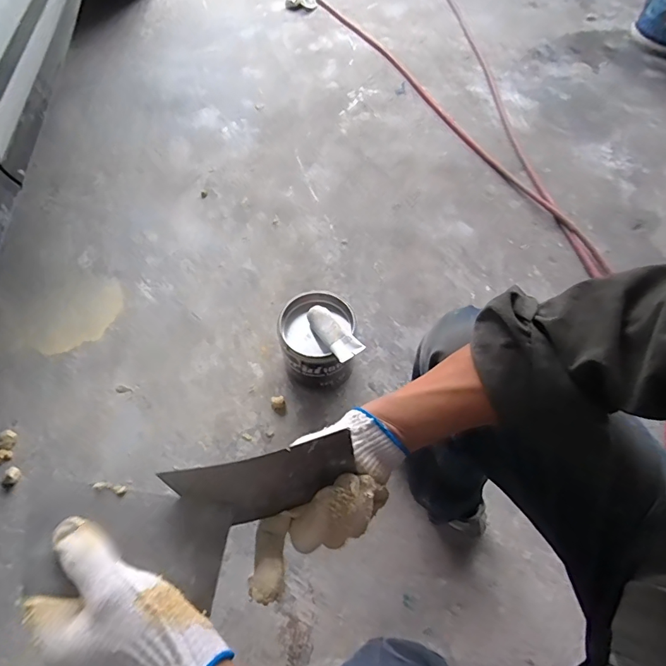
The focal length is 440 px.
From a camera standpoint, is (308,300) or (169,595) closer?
(169,595)

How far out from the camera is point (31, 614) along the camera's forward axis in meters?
0.272

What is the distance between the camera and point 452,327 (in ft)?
1.526

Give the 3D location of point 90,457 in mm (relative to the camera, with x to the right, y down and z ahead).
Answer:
(-487, 250, 876)

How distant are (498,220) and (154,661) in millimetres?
1166

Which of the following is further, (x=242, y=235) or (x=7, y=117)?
(x=242, y=235)

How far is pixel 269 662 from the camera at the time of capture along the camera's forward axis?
72.2cm

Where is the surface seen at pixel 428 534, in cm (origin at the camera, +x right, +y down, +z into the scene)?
(17.6, 37.3, 80.6)

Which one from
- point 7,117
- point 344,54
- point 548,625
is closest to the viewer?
point 548,625

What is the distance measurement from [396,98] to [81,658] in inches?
59.84

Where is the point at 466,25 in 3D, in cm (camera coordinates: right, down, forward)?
(49.1, -113.4, 160.7)

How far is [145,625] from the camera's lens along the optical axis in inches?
10.30

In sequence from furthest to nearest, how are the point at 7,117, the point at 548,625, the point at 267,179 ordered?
the point at 267,179 → the point at 7,117 → the point at 548,625

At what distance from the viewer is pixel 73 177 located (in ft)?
4.059

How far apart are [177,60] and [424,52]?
836mm

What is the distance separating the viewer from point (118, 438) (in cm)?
89.5

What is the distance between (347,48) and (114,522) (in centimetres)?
164.5

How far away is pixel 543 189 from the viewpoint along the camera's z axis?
119.3 centimetres

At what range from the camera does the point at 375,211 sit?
3.881ft

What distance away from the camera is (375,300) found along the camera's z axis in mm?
1046

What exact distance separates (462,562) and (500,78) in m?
1.427

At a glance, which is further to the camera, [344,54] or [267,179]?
[344,54]

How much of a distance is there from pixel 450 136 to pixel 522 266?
0.497 metres
